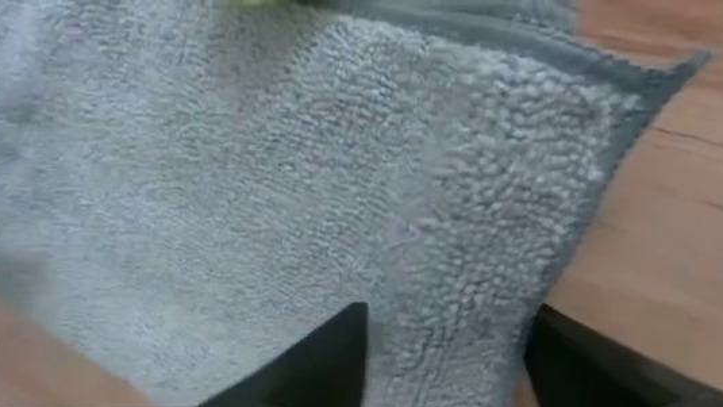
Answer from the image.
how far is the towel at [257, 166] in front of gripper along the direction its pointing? About 1.9 centimeters
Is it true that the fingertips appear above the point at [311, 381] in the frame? Yes
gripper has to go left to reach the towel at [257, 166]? Yes
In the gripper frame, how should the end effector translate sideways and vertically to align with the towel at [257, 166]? Left: 5.1 centimeters; up: 3.4 centimeters
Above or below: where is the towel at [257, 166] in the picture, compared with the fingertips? Above
